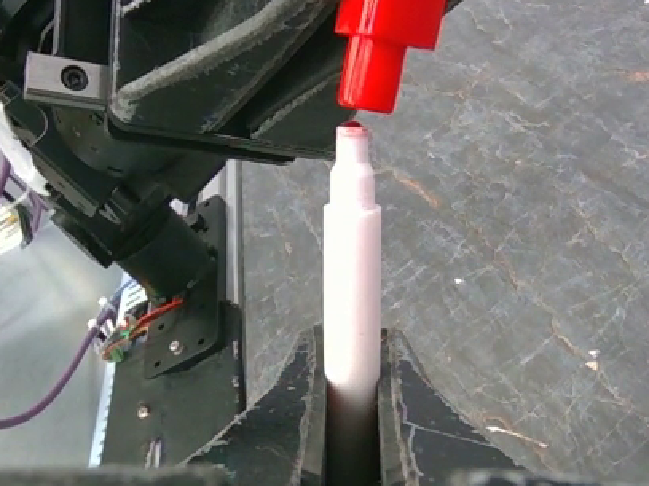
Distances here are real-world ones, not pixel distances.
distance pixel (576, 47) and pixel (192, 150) 0.448 m
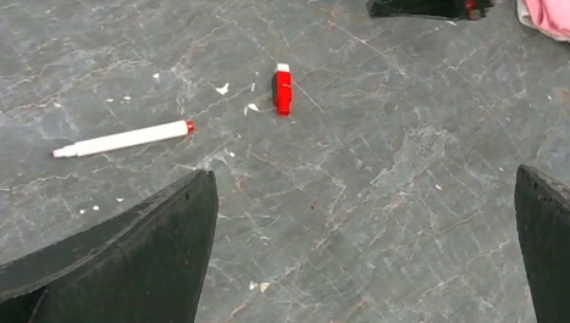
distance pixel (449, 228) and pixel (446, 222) 0.006 m
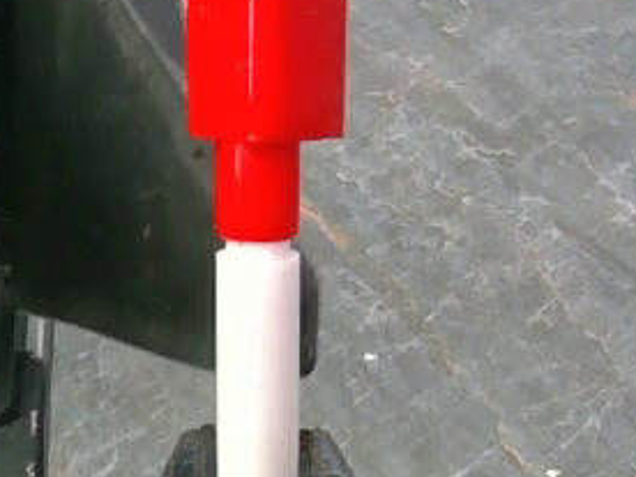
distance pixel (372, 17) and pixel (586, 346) 0.342 m
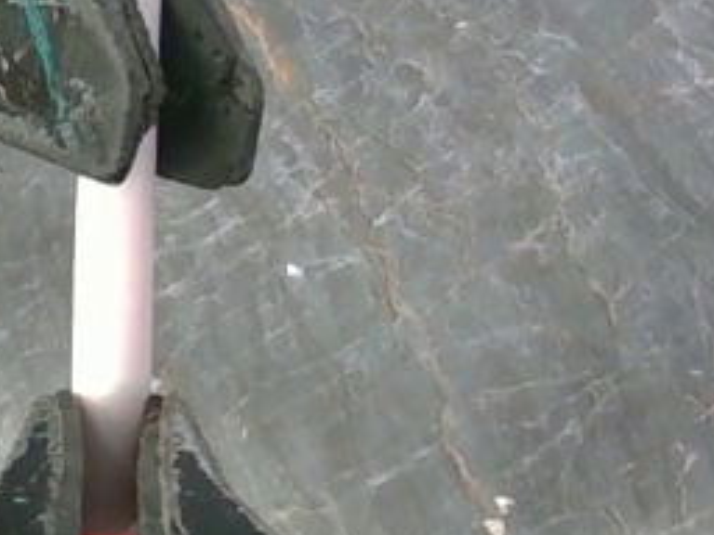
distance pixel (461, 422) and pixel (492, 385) 0.014 m
